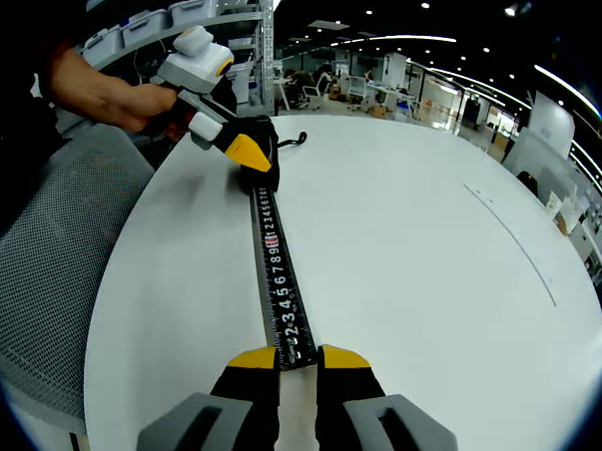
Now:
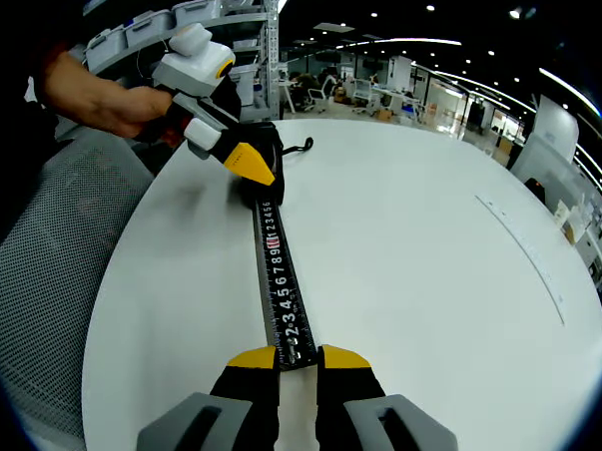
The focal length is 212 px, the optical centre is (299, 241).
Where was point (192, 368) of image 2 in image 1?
[194, 341]
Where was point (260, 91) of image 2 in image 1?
[255, 88]
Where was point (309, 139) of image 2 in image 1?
[303, 133]
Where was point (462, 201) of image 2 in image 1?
[452, 190]
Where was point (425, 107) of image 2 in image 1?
[420, 103]
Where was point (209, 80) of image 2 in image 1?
[210, 78]
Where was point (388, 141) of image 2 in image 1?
[381, 135]
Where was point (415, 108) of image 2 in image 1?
[410, 104]
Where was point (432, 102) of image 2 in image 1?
[427, 98]
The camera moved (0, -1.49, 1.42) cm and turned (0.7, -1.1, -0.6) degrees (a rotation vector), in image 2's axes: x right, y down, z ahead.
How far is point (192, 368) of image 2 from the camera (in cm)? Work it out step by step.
In image 1: (194, 341)
Lens distortion: too large to triangulate
Estimated depth ~ 11.2 cm
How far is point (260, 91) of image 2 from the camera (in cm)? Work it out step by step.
In image 1: (255, 88)
Lens distortion: too large to triangulate
Estimated depth ~ 116.6 cm
